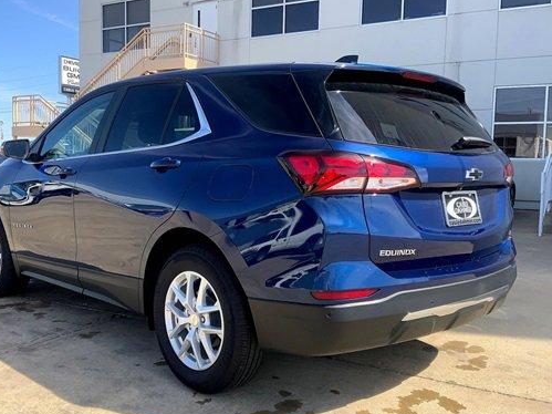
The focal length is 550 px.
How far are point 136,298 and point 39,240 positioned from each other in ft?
4.55

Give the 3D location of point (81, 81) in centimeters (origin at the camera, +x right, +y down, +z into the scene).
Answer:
(-691, -445, 1961)

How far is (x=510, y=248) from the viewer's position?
11.1ft

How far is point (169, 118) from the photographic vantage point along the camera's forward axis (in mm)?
3512

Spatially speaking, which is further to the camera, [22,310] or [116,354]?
[22,310]

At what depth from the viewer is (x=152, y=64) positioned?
1554 centimetres

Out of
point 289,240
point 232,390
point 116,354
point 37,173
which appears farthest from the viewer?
point 37,173

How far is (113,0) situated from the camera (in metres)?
18.6

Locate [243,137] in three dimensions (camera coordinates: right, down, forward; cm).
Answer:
(-17, -37, 296)

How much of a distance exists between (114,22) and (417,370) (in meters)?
18.0

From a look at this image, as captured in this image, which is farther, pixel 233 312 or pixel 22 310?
pixel 22 310

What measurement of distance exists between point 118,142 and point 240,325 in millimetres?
1702

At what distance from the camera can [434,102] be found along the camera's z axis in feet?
10.9

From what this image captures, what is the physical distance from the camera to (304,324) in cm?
259

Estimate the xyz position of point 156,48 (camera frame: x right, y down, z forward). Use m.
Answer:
(-3.41, -4.53, 15.82)

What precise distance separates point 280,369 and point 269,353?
27 cm

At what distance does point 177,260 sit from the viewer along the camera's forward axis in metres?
3.16

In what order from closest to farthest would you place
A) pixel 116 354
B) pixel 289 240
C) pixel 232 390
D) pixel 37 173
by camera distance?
pixel 289 240, pixel 232 390, pixel 116 354, pixel 37 173

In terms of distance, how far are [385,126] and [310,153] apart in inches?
18.9

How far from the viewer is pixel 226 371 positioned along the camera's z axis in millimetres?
2920

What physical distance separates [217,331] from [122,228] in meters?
1.03

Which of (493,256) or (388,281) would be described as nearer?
(388,281)

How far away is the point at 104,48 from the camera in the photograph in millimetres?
19117
